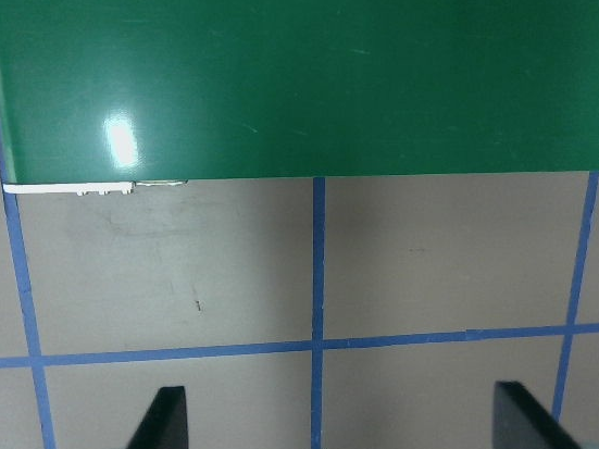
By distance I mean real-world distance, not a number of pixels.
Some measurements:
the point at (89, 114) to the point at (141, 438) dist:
24.8 centimetres
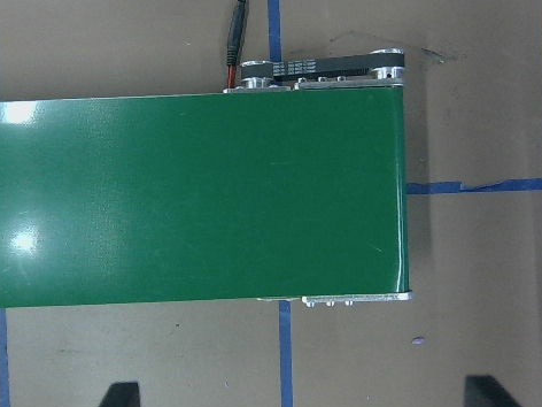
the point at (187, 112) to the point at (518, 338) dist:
33.8 centimetres
